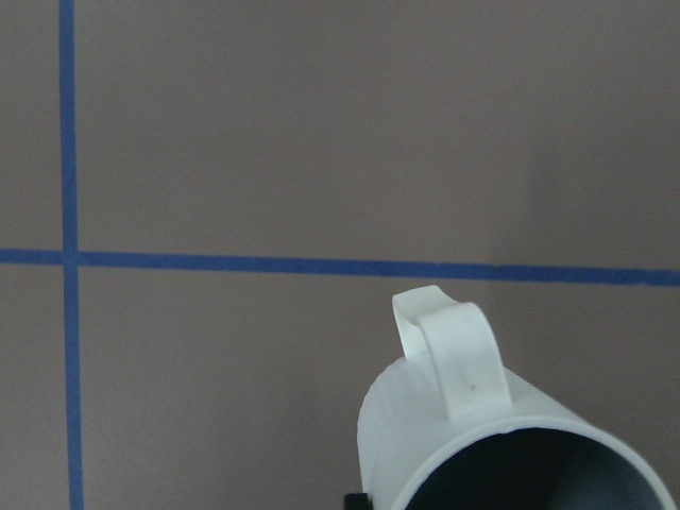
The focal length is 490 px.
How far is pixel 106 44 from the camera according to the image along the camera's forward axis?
0.999 feet

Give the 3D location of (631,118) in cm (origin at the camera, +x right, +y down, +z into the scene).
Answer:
(16.6, -7.9, 28.0)

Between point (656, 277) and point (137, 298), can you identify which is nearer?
point (656, 277)

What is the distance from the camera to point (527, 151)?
287 millimetres

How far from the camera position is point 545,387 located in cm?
29.8

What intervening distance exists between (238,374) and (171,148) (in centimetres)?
14.8

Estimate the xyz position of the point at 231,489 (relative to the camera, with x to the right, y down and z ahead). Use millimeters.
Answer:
(-71, 151, 321)

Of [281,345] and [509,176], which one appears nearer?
[509,176]

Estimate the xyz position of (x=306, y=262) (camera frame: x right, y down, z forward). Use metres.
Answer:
(-0.021, 0.003, 0.304)

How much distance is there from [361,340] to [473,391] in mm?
171

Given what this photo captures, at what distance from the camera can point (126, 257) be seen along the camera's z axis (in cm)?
31.5

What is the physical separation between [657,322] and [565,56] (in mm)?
163

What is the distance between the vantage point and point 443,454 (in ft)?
0.417

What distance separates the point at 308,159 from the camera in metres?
0.299

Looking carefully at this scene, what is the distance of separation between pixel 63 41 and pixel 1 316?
0.596 ft

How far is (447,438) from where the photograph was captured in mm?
130

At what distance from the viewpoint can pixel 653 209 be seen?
283 millimetres

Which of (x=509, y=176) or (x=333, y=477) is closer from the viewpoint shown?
(x=509, y=176)

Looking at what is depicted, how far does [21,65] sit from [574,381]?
39.4cm

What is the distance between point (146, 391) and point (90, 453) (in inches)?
2.34

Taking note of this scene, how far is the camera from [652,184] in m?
0.282
